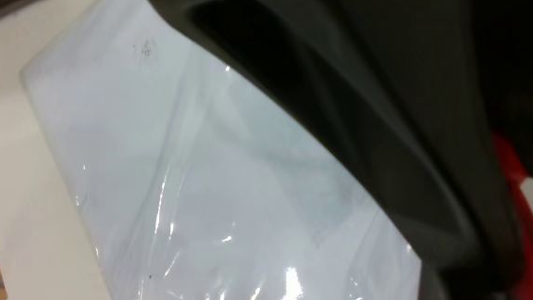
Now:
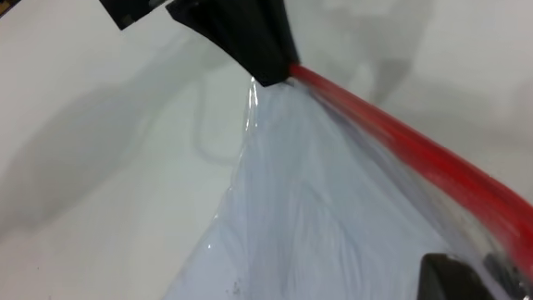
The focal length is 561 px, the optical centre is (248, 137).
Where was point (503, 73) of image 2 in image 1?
out of view
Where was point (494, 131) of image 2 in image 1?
out of view
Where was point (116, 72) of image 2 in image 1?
out of view
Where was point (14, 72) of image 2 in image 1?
out of view
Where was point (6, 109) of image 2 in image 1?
out of view
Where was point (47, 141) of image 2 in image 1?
out of view
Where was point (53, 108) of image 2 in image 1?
out of view
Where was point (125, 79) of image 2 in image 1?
out of view
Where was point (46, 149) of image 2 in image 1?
out of view
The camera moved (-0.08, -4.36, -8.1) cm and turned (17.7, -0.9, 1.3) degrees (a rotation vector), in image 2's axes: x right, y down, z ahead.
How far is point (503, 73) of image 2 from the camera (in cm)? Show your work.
Match in image 1: out of view, so can't triangulate
Depth: about 31.9 cm
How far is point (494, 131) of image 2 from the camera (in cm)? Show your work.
Match in image 1: out of view, so can't triangulate
Depth: about 30.6 cm
